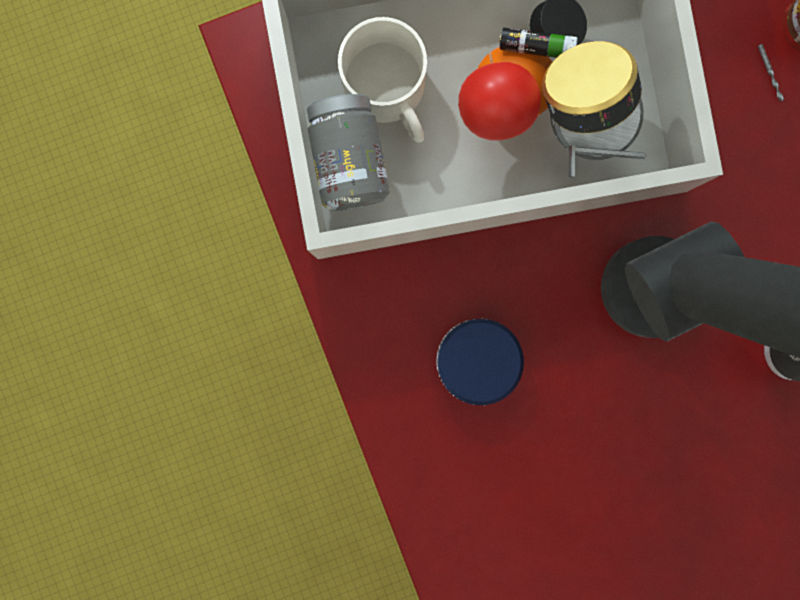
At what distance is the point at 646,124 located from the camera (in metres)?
1.057

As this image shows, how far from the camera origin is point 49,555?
1944 mm

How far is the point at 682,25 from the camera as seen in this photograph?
94.2cm

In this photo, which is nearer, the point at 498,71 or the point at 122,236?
the point at 498,71

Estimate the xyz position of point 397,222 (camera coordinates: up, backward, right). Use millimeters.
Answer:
(70, -937, -2)

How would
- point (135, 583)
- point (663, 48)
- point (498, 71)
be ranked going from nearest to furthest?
point (498, 71)
point (663, 48)
point (135, 583)

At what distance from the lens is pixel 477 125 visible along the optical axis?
932 millimetres

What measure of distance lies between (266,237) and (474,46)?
0.969 m

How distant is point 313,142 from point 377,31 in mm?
147

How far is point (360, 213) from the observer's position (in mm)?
1055

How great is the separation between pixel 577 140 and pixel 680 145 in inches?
4.07

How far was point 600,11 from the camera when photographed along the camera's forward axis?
1.060m

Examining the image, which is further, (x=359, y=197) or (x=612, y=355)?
(x=612, y=355)

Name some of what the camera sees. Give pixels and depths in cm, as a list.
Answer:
- battery (535,42): 96.5 cm
- can (592,87): 91.6 cm

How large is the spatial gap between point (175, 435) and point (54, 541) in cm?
29.9

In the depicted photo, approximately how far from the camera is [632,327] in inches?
40.17

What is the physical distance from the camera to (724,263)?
78.8cm

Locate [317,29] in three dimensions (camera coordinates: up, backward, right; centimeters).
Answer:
(27.5, -106.0, -8.4)
